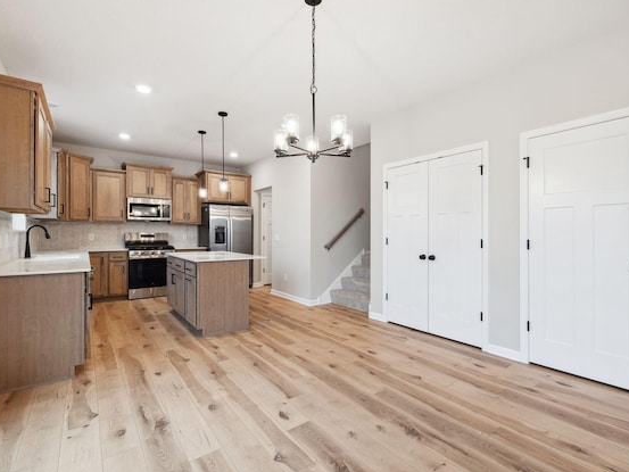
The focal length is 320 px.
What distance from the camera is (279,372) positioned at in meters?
2.75

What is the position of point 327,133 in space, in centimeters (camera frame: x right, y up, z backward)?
(20, 162, -500)

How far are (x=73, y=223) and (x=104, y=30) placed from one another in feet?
14.4

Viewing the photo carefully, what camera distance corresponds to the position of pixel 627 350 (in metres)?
2.40

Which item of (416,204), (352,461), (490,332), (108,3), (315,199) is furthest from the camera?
(315,199)

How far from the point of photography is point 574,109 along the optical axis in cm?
263

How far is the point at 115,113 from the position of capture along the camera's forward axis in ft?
13.7

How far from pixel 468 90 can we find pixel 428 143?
25.9 inches

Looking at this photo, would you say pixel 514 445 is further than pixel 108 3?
No

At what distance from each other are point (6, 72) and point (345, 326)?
4.45m

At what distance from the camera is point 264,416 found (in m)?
2.08

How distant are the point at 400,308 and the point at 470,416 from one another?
202cm

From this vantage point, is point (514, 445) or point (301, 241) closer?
point (514, 445)

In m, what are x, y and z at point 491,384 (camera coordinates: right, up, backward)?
(1.41, -1.19, -2.51)

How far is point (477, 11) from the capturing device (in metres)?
2.25

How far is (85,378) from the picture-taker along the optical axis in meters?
2.64

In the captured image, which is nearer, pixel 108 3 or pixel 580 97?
pixel 108 3

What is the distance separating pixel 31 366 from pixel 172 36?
2823 millimetres

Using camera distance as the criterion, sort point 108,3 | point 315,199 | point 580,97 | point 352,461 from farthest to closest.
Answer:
point 315,199 → point 580,97 → point 108,3 → point 352,461

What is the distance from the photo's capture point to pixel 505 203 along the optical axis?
3079 mm

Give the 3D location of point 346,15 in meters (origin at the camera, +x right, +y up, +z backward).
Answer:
(0.23, 1.61, -2.30)

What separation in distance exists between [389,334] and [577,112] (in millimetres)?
2799

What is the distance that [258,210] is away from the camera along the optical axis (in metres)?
7.07
